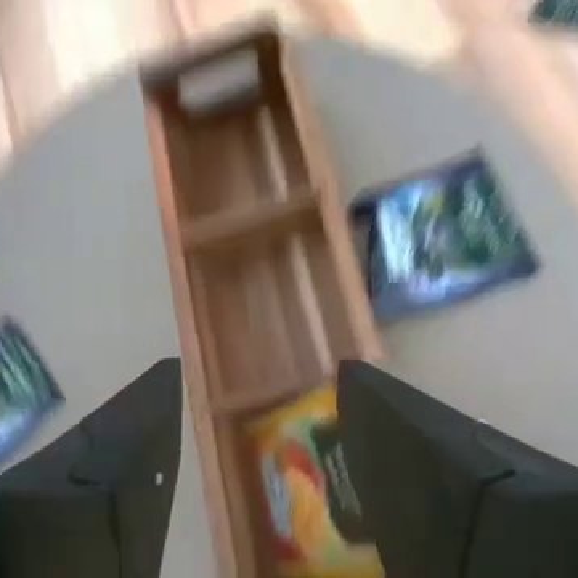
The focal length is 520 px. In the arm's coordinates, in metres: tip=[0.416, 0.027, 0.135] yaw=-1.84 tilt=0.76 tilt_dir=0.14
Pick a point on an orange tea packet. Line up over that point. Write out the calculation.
Orange tea packet: pixel (304, 472)
Spot straight below the gripper: (350, 427)
Gap right in the picture ≈ -0.015 m
Gap up in the picture ≈ -0.019 m
Picture right, in the arm's axes = (cos(yaw), sin(yaw)) = (cos(-1.84), sin(-1.84)) = (-0.266, -0.964)
Picture up, in the arm's axes = (-sin(yaw), cos(yaw)) = (0.964, -0.266)
Move = gap right × picture right + gap up × picture up = -0.015 × (-0.266, -0.964) + (-0.019) × (0.964, -0.266) = (-0.014, 0.020) m
Target = tip + move = (0.416, 0.027) + (-0.014, 0.020) = (0.402, 0.047) m
Distance to move = √((-0.014)² + 0.020²) = 0.024 m
Lined up before moving (within 0.02 m)? 0.024 ≥ 0.02, so no
